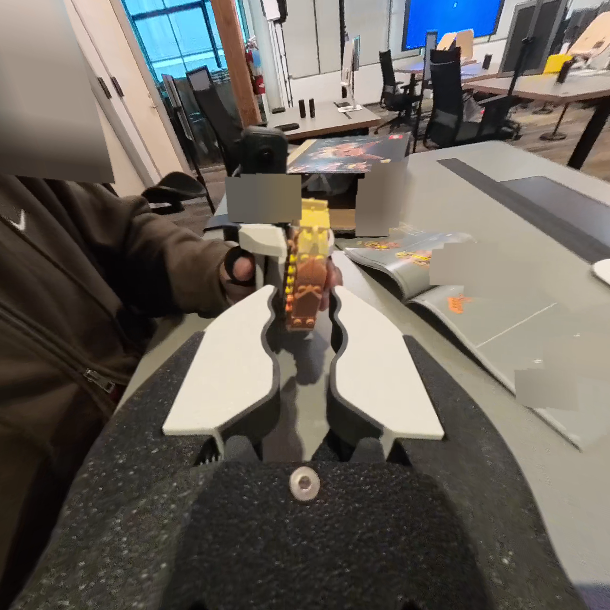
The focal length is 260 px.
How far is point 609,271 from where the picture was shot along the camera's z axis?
0.990 feet

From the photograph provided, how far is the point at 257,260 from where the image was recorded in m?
0.182

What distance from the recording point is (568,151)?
2.639 m

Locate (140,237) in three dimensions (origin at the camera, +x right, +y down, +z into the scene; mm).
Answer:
(-219, -89, 340)

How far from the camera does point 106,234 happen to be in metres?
0.328

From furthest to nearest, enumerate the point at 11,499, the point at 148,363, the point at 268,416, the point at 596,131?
1. the point at 596,131
2. the point at 148,363
3. the point at 11,499
4. the point at 268,416

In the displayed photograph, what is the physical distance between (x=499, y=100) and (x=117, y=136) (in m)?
3.301

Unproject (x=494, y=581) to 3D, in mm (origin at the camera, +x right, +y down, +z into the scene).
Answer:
(29, 43, 40)

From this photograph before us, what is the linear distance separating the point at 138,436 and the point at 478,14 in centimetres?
705.9

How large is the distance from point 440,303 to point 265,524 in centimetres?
28.4

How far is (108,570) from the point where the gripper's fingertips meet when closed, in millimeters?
120

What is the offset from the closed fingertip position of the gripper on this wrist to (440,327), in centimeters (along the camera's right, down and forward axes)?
(15.1, 3.3, 13.9)

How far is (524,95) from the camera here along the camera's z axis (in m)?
1.742

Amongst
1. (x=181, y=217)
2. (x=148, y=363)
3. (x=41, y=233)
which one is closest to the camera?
(x=41, y=233)

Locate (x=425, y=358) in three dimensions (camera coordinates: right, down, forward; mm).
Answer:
(40, 18, 85)

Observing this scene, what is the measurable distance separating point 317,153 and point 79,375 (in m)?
0.574

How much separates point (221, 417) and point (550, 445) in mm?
253

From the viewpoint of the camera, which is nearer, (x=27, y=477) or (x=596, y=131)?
(x=27, y=477)

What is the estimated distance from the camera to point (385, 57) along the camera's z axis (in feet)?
11.149

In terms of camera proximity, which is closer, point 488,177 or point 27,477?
point 27,477

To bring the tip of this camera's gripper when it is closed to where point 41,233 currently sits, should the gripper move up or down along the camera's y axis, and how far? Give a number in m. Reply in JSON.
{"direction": "up", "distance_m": 0.060}

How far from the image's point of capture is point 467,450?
0.060 metres

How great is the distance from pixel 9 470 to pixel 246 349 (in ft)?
0.711

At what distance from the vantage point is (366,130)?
170.5cm

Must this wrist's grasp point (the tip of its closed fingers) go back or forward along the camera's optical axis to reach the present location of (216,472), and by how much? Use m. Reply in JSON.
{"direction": "back", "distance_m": 0.094}

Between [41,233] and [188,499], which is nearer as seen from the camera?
[188,499]

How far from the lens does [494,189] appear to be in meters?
0.498
